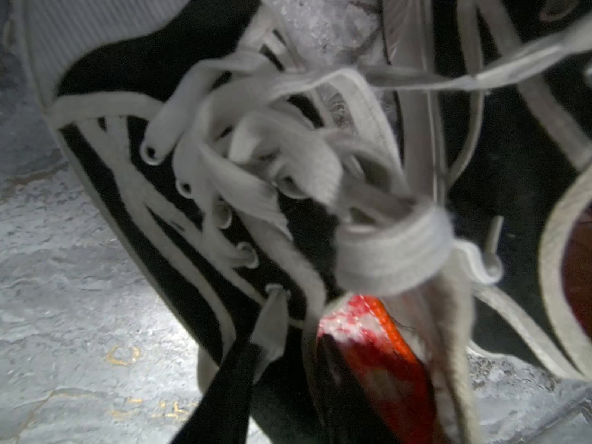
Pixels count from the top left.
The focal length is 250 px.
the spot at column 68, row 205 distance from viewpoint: 10.5 cm.
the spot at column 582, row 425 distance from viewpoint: 26.4 cm.
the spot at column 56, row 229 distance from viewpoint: 10.5 cm.
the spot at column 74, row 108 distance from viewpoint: 7.5 cm.
